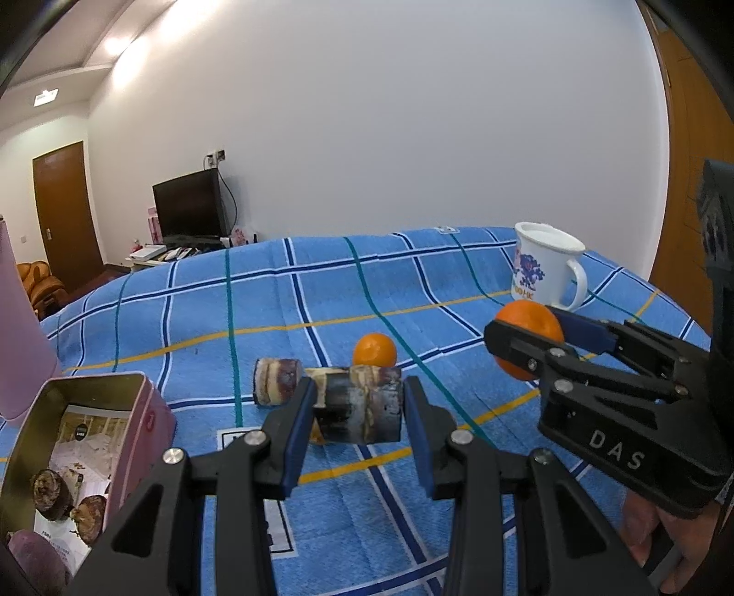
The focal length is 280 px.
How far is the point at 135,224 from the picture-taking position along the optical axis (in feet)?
6.697

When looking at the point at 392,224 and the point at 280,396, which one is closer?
the point at 280,396

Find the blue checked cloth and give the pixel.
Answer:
(413, 284)

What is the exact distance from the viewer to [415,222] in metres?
1.243

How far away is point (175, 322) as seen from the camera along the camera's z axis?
0.253 m

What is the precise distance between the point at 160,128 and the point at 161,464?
2.519 metres

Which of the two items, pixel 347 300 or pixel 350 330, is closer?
pixel 350 330

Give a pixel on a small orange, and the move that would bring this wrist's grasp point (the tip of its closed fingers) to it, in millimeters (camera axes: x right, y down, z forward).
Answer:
(374,349), offset (12, -7, 84)

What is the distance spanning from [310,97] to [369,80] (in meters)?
0.317

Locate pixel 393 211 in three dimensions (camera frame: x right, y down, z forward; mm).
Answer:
(160, -483, 1255)

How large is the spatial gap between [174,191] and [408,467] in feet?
6.776

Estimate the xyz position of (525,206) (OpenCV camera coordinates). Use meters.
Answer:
(0.730, -0.473, 1.007)

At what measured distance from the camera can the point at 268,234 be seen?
1.558 meters

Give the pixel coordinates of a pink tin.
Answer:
[69, 440]

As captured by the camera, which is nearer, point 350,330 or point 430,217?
point 350,330

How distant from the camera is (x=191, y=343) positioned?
24.4 centimetres

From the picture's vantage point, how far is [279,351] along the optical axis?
0.246m

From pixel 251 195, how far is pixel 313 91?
710 mm

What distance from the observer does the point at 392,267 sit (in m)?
0.337

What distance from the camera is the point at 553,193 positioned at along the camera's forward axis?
92.4cm
